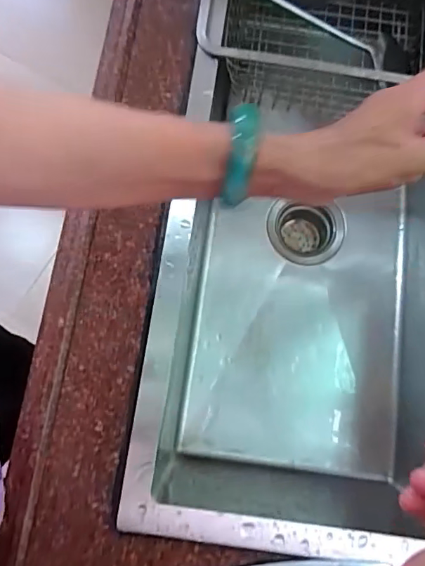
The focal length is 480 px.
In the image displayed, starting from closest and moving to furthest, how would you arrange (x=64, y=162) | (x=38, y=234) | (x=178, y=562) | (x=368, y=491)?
(x=64, y=162) → (x=178, y=562) → (x=368, y=491) → (x=38, y=234)

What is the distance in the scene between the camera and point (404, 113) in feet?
0.909

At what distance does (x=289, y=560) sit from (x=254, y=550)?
3.0 cm

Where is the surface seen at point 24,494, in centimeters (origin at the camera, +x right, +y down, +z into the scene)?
(-16.0, 17.7, 42.3)

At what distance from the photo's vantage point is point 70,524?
0.417 m

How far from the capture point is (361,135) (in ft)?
0.877

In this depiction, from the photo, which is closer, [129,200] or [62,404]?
[129,200]

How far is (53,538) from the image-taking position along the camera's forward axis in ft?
1.359

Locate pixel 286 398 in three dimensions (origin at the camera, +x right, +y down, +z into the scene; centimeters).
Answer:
(9.7, 14.8, 64.0)

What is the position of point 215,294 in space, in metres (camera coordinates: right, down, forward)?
(0.004, 0.013, 0.648)

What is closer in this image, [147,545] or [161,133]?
[161,133]

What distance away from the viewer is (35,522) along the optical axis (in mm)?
418

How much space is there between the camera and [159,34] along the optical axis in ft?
1.696

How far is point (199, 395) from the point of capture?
0.631 meters

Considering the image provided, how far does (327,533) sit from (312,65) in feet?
1.485

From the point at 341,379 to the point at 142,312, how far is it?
327 millimetres

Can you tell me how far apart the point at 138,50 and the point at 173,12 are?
0.066 metres

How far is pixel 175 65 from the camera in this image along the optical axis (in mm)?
507

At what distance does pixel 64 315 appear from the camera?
0.449m

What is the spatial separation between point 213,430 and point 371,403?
0.214 meters

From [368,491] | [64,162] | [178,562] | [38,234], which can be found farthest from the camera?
[38,234]

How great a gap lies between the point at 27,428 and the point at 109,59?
0.377 m

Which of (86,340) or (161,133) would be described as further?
(86,340)
